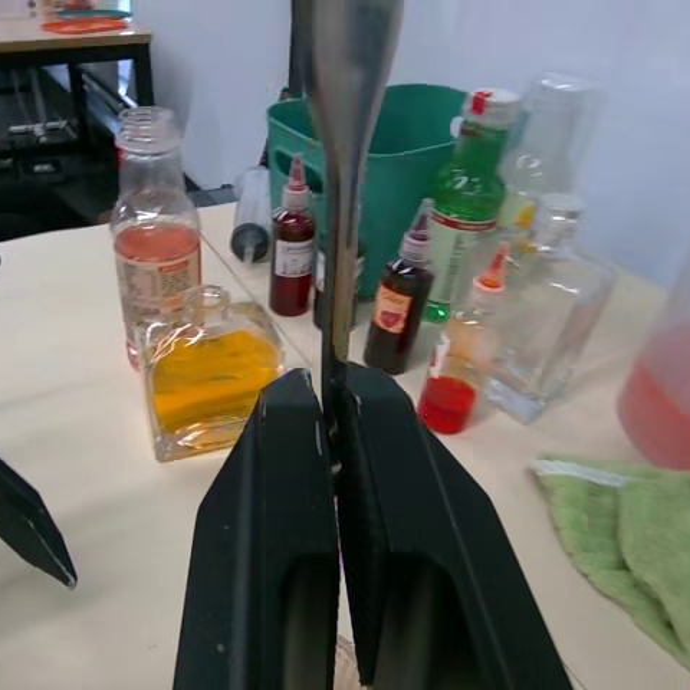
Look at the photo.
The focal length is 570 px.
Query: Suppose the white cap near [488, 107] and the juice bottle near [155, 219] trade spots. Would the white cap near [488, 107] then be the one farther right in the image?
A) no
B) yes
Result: A
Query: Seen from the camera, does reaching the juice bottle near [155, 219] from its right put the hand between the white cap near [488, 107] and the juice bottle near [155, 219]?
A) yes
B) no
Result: A
